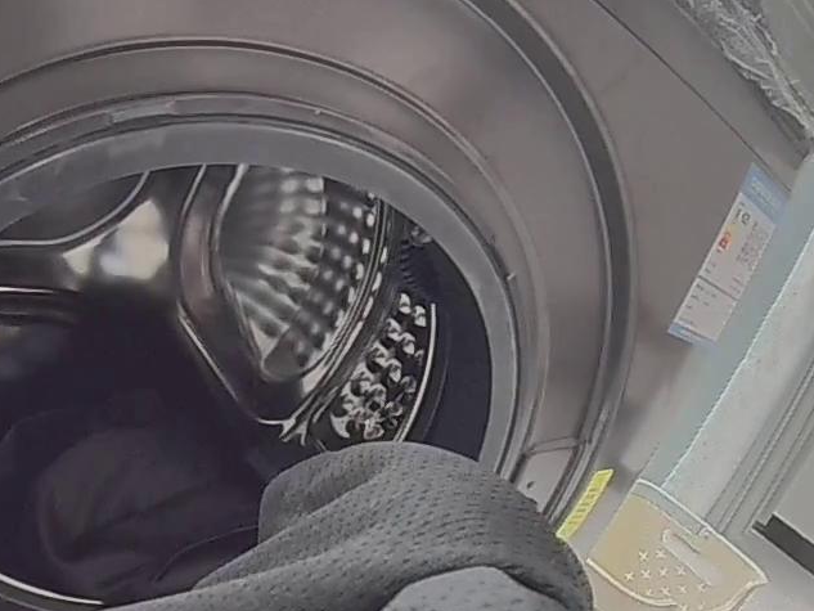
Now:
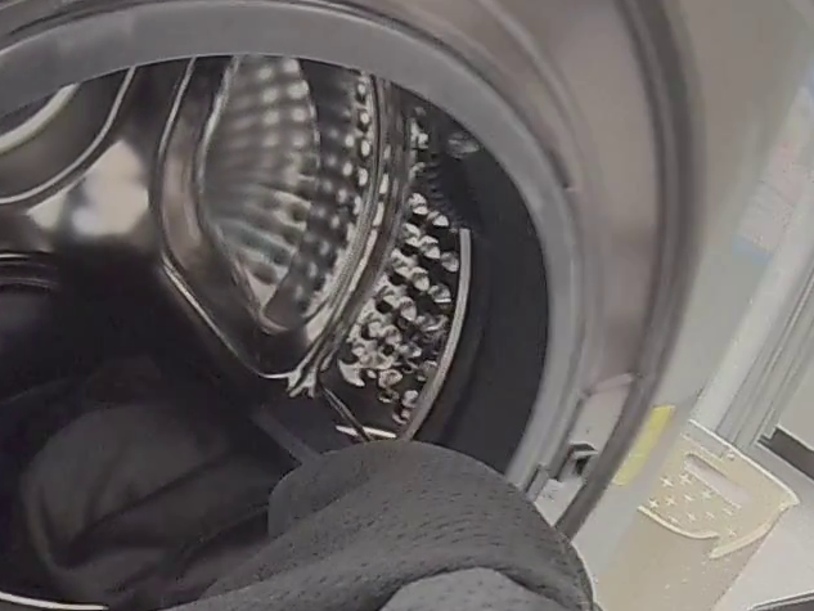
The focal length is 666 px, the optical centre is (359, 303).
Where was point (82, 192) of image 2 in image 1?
[112, 241]
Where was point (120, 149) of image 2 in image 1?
[147, 207]
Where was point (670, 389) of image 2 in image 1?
[606, 457]
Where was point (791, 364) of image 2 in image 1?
[787, 455]
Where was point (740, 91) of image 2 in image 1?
[675, 200]
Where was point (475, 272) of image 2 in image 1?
[440, 341]
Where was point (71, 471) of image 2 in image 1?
[78, 481]
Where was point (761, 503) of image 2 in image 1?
[731, 580]
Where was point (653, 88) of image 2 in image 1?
[590, 197]
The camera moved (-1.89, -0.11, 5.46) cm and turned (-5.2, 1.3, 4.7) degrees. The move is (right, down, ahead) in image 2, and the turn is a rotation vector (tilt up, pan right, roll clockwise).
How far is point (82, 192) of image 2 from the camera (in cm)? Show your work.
In image 1: (112, 241)
Lens distortion: too large to triangulate
Depth by eye ≈ 42.2 cm
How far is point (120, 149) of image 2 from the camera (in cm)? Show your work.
In image 1: (147, 207)
Lens distortion: too large to triangulate
Depth by eye ≈ 42.1 cm
